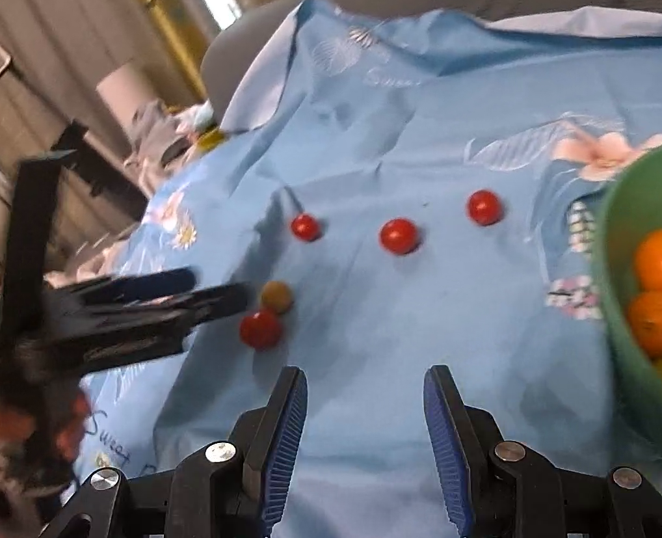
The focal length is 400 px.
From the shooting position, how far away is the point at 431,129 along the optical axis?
407 millimetres

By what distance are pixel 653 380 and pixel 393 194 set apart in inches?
11.50

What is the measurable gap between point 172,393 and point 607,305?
0.924 feet

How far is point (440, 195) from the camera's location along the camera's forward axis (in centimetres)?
34.0

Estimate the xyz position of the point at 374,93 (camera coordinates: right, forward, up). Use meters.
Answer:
(0.062, 0.561, 0.265)

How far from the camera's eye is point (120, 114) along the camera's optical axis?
42.95 inches

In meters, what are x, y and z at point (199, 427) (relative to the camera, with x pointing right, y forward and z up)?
(-0.095, 0.258, -0.111)

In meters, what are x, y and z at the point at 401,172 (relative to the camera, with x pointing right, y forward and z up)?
(0.064, 0.358, 0.090)

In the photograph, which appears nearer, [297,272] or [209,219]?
[297,272]

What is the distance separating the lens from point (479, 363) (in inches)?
8.60

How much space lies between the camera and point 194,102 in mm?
1282

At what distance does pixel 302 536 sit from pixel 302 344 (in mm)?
149

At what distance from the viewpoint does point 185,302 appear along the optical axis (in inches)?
8.03

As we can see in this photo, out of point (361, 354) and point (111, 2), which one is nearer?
point (361, 354)

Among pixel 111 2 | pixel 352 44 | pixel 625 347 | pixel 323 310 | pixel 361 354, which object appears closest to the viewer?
pixel 625 347

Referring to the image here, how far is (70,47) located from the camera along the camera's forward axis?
1.114 metres

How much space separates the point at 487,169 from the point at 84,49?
1.511 meters

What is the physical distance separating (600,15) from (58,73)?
178.0cm

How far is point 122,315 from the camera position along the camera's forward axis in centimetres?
17.9

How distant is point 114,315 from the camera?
17.9cm

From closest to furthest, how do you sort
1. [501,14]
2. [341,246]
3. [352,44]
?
[341,246] → [501,14] → [352,44]

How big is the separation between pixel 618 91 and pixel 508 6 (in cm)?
23.1

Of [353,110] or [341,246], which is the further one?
[353,110]
